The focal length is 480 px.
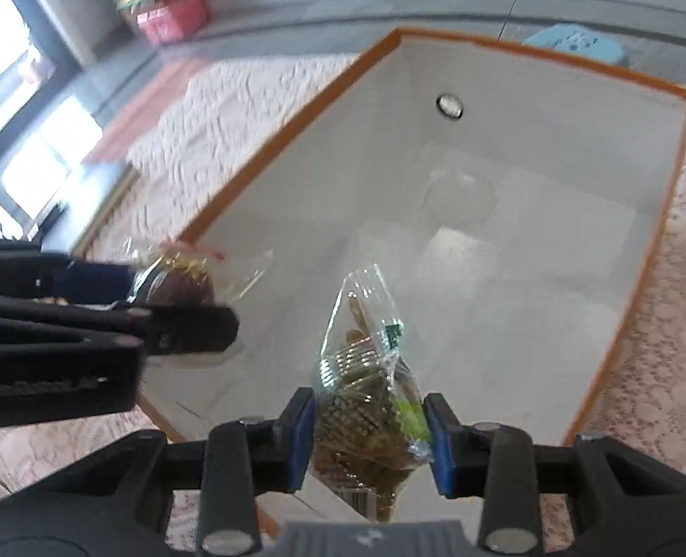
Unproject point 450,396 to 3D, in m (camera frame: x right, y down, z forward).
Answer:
(0.063, 0.069, 0.274)

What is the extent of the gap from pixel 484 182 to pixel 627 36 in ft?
3.82

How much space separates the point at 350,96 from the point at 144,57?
2.15m

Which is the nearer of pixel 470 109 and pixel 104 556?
pixel 104 556

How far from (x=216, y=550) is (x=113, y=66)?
261.3 cm

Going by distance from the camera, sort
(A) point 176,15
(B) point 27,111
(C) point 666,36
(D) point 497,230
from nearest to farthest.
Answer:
(D) point 497,230
(C) point 666,36
(A) point 176,15
(B) point 27,111

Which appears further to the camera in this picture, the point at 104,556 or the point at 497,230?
the point at 497,230

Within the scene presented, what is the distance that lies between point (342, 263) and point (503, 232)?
0.12 metres

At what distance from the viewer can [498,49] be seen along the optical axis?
279mm

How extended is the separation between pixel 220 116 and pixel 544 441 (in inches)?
19.21

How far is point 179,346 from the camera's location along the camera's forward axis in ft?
0.48

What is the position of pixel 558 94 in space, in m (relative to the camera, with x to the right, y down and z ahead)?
(0.138, -0.120, 0.274)

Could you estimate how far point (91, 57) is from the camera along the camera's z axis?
2.25 metres

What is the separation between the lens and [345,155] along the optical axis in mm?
314

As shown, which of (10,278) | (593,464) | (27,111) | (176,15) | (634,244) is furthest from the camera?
(27,111)

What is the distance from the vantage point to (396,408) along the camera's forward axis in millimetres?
133

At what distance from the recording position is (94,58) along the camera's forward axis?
2.27 metres

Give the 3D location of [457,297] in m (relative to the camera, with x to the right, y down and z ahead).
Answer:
(0.074, 0.012, 0.309)

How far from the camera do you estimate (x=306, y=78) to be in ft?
1.74

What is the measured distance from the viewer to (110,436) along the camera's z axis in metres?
0.33

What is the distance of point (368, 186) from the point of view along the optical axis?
0.35m

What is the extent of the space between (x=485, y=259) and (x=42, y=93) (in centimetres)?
281.3

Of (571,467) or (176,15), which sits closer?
(571,467)
